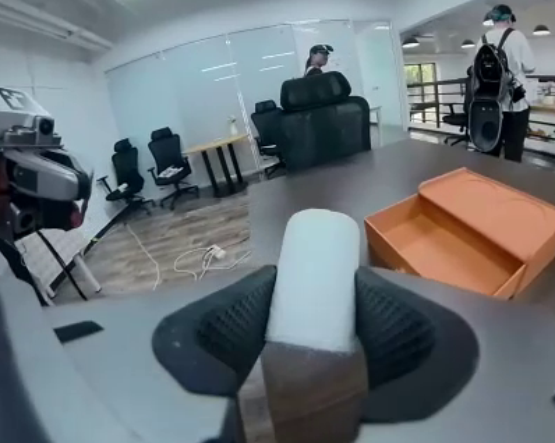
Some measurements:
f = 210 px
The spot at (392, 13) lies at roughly 8 ft from the camera.
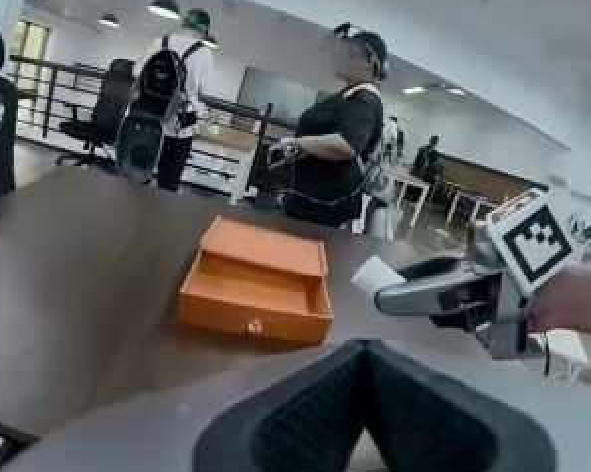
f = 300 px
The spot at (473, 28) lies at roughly 9 ft from the camera.
